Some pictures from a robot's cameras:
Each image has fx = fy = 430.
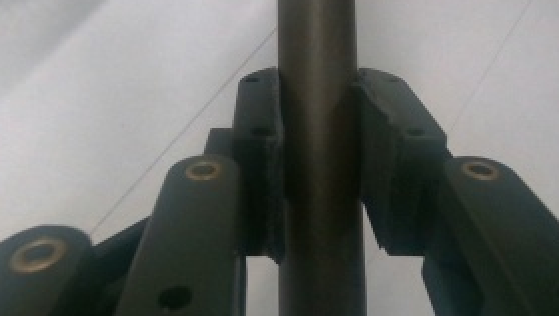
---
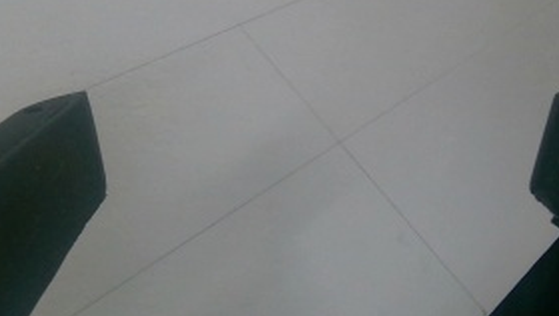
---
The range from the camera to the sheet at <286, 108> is 233 mm.
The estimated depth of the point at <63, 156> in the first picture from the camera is 175 mm.
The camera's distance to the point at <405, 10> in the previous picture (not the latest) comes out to 209 mm.
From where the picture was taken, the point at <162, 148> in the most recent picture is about 210 mm away.
